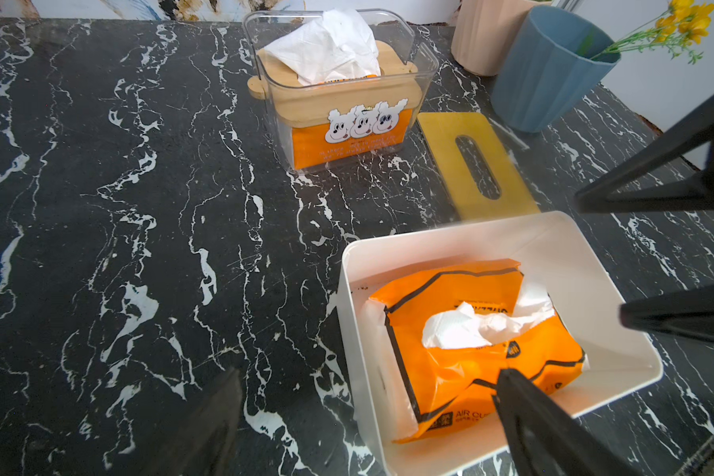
<question>Is the white box @ (543, 240) located on the left relative to the gripper in this image? Reply YES or NO.</question>
<answer>NO</answer>
<question>Ignoring left-right and up-down, how far ahead of the fingers along the gripper's pointing direction is the white box @ (543, 240) (cm)? A rough figure will do.</question>
<answer>16</answer>
<question>Figure out the distance from the fingertips to the orange pack @ (448, 377). Report lengths in cm. A rough figure will do.</question>
<answer>9</answer>
